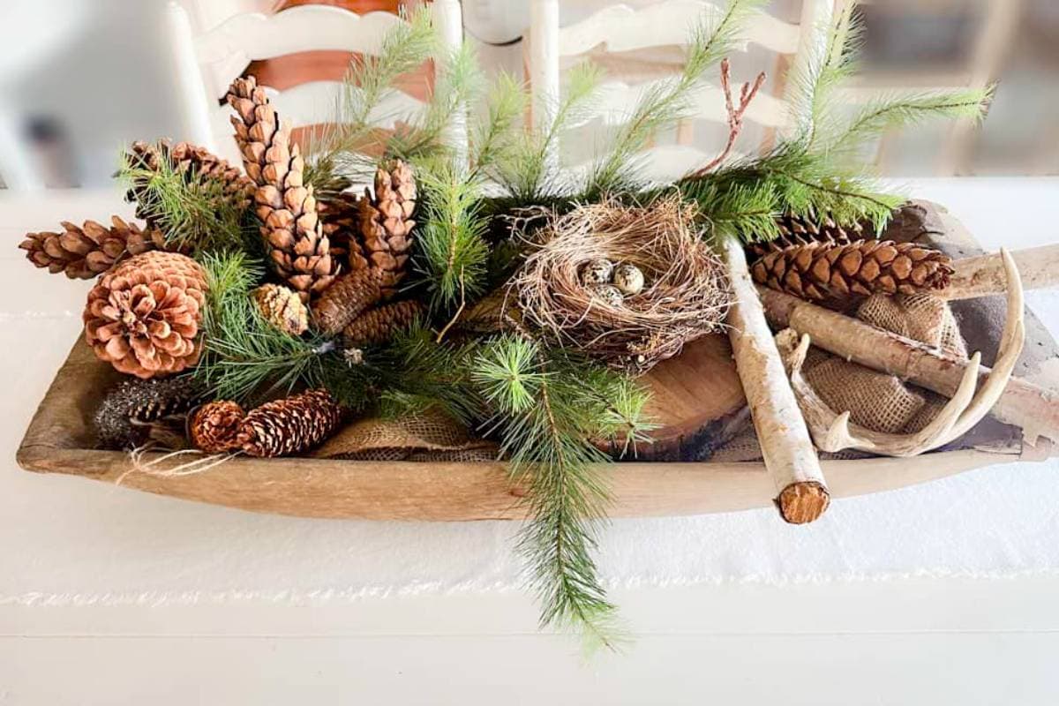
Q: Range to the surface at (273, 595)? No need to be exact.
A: ~0.99m.
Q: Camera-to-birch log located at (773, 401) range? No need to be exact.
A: ~0.95m.
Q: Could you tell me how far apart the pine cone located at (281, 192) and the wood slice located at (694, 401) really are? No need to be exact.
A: ~0.33m.
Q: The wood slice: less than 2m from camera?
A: Yes.
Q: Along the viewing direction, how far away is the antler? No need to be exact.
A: ~0.92m.
